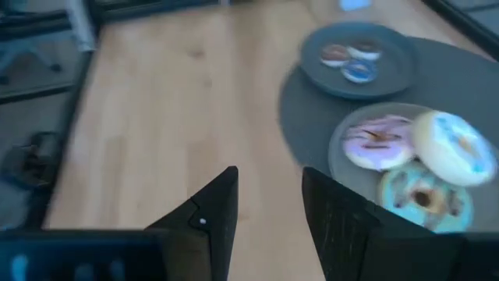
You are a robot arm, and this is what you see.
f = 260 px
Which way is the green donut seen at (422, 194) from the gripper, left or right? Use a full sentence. Horizontally, the green donut seen at (422, 194) is offset from the gripper to the right.
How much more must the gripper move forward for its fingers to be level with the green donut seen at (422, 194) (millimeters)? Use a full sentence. The fingertips would come level with the green donut seen at (422, 194) after a forward move of 137 mm.
